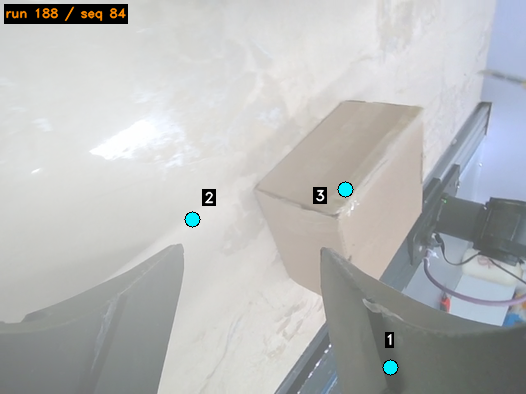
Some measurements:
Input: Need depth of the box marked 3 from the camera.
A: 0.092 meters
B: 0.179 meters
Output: B
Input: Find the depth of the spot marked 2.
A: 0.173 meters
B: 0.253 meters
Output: A
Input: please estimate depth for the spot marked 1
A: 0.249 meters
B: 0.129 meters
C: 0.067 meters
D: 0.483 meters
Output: C
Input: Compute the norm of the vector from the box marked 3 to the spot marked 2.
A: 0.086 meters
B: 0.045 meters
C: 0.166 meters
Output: A
